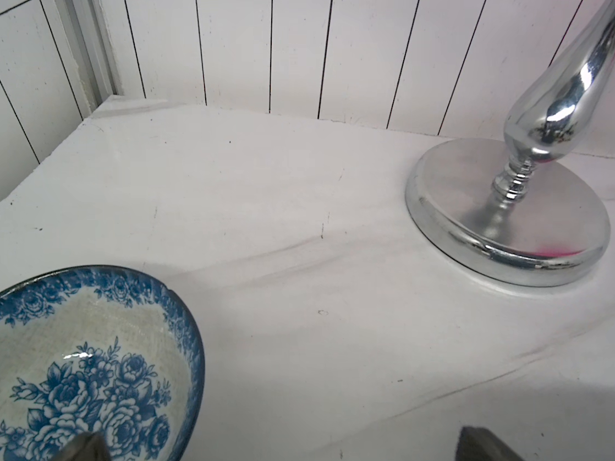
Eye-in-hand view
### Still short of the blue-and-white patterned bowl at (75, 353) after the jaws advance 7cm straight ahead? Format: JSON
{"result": true}

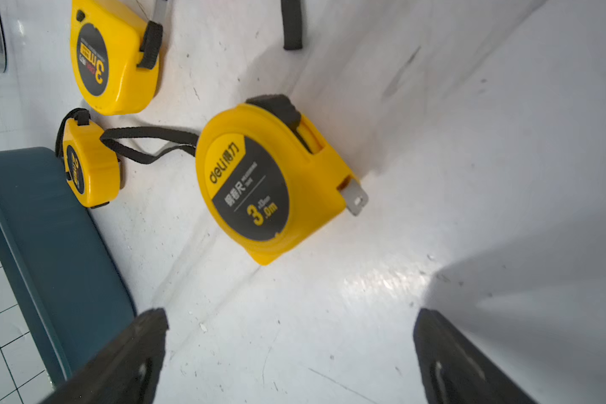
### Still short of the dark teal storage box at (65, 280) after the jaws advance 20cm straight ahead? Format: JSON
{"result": false}

